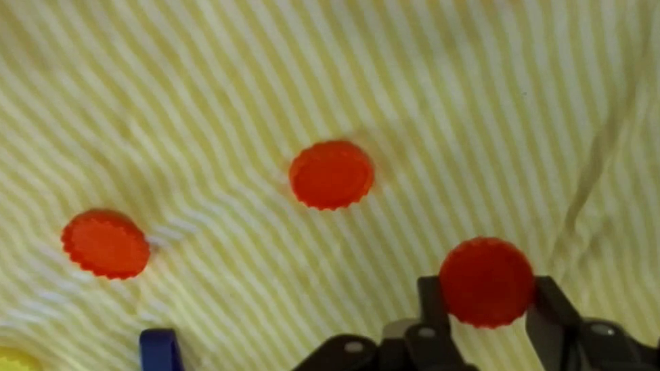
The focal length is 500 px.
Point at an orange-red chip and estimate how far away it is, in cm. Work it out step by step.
Pixel: (489, 274)
Opposite edges: (442, 293), (532, 271)
Size in pixels = √((532 − 442)² + (293 − 271)²) = 93 px
Actual size ≈ 2.8 cm
Distance from the camera = focal length × actual size ÷ size in pixels = 500 × 2.8 ÷ 93 = 15.1 cm
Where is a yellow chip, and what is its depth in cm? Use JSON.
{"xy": [1, 369], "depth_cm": 23.3}
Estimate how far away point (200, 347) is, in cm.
24.0
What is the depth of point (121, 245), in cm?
19.8
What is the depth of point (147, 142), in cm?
18.2
